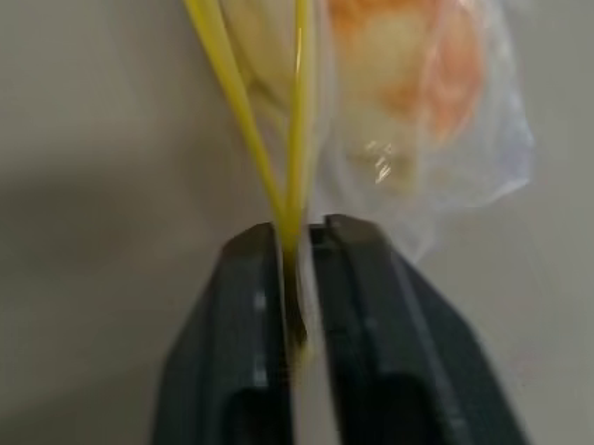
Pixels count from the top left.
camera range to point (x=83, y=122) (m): 0.11
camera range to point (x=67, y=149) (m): 0.11
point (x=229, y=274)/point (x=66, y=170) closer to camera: point (x=229, y=274)
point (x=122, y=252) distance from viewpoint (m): 0.11
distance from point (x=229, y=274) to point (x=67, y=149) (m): 0.05
